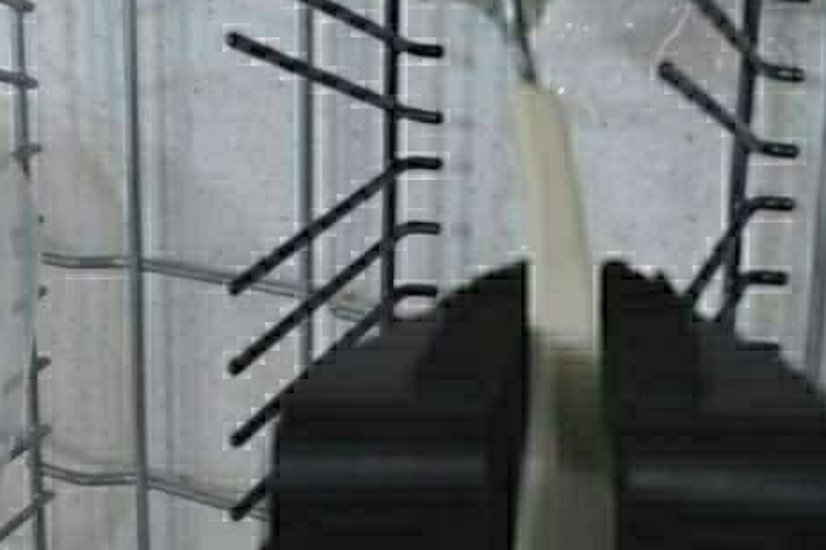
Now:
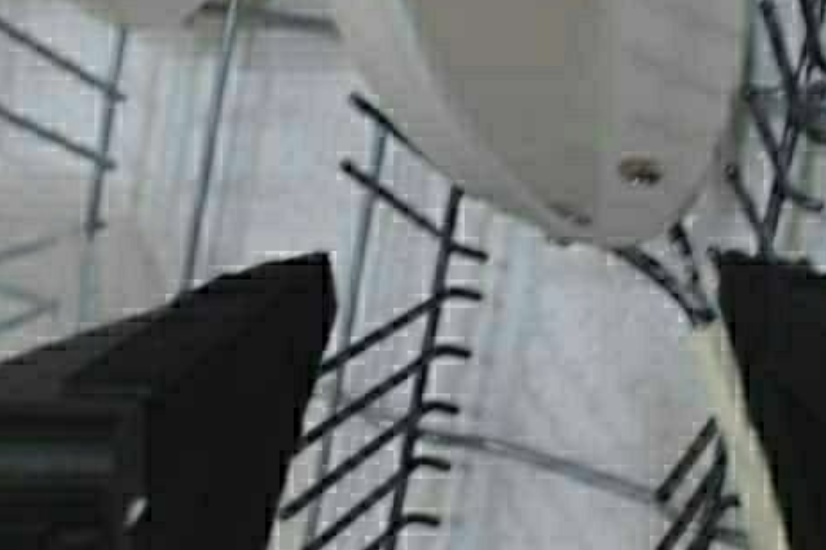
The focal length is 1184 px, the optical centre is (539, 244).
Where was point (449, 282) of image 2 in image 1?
[410, 152]
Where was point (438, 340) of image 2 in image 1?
[402, 218]
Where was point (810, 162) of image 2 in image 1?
out of view
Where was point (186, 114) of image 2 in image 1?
[105, 12]
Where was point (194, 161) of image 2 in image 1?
[123, 62]
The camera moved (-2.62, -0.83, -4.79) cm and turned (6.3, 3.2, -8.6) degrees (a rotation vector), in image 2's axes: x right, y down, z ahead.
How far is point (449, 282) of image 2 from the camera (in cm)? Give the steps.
Match in image 1: (410, 152)
Lens distortion: small
Without the rotation = (410, 152) rotated by (-6.3, -3.2, 8.6) degrees = (349, 258)
Disparity in x = 349 - 449 = -100 px
Pixels from centre = 349 - 539 = -190 px
Depth = (focal length · move right - pixels from centre · move ahead) / disparity = (1184 · (-2.62) - (-190) · (-4.79)) / (-100) = (-3102.08 - 910.1) / (-100) = -4012.18 / (-100) = 40.1 cm
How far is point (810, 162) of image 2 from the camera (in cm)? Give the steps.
Match in image 1: out of view, so can't triangulate
Depth by eye ≈ 35.4 cm
